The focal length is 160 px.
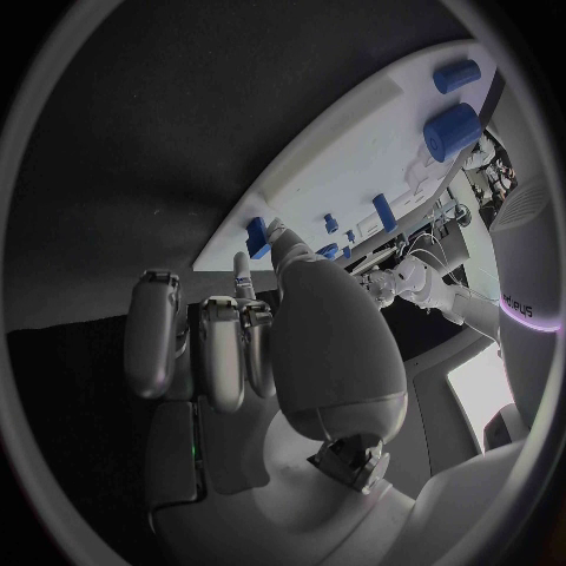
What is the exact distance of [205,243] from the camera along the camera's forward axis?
0.147 meters

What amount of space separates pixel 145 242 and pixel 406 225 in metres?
0.780

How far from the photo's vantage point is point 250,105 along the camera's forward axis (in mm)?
61

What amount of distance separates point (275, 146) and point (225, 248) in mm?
97

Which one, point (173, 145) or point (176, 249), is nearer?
point (173, 145)

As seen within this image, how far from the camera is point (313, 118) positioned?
79 millimetres

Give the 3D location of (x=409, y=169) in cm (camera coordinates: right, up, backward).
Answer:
(17.3, 12.0, -14.7)

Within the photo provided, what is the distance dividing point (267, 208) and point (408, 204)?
312mm

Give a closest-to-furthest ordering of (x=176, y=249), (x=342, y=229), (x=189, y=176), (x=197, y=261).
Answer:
(x=189, y=176) < (x=176, y=249) < (x=197, y=261) < (x=342, y=229)

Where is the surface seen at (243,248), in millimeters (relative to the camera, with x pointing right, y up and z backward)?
(-40, 31, -175)

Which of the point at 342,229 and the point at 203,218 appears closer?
the point at 203,218

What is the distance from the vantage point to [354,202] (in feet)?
0.498

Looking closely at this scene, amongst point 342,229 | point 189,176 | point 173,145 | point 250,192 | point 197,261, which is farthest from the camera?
point 342,229

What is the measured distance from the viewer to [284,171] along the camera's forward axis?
0.309ft

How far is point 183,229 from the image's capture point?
0.115 meters

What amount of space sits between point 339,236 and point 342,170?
191 mm

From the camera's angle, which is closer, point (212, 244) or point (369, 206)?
point (212, 244)

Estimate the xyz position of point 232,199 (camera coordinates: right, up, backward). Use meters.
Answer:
(-0.037, 0.052, -0.116)

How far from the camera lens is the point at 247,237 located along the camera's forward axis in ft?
0.524

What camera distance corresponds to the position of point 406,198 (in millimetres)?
215

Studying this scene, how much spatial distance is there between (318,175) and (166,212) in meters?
0.109

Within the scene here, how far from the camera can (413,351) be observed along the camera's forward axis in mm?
1881

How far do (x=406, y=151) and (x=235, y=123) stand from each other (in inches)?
6.13
